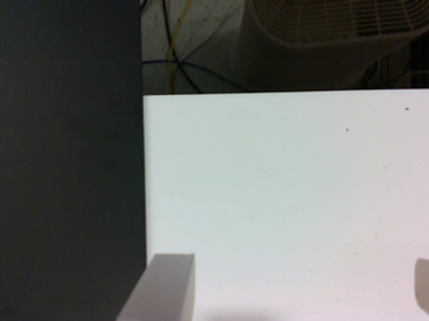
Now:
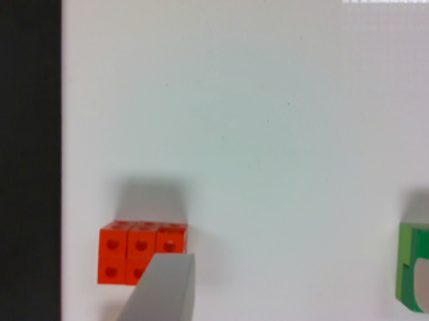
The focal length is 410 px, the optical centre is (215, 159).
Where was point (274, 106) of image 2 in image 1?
[359, 239]
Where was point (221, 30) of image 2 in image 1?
[303, 164]
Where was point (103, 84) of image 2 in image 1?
[186, 223]
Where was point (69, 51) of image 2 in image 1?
[151, 191]
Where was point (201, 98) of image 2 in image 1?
[285, 233]
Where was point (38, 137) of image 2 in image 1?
[122, 279]
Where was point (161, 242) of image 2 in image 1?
out of view
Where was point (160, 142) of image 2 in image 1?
[244, 279]
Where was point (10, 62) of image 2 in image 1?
[92, 205]
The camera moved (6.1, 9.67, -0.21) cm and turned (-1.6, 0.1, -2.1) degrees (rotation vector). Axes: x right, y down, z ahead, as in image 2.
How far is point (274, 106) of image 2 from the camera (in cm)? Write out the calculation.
Match in image 1: (359, 239)
Lens distortion: small
With the camera's turn undone = (359, 239) rotated by (1.6, -0.1, 2.1) degrees = (355, 232)
Parallax in y = 232 - 106 = 126 px
Pixels from centre = 232 - 159 = 73 px
Depth = (focal length × move down - pixels from centre × move ahead) / parallax = (410 × 9.67 - 73 × (-0.21)) / 126 = (3964.7 - (-15.33)) / 126 = 3980.03 / 126 = 31.6 cm
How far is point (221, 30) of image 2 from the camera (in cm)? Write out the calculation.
Match in image 1: (303, 164)
Lens distortion: small
With the camera's turn undone = (303, 164) rotated by (1.6, -0.1, 2.1) degrees = (302, 156)
Parallax in y = 156 - 30 = 126 px
Pixels from centre = 156 - 159 = -3 px
Depth = (focal length × move down - pixels from centre × move ahead) / parallax = (410 × 9.67 - (-3) × (-0.21)) / 126 = (3964.7 - 0.63) / 126 = 3964.07 / 126 = 31.5 cm
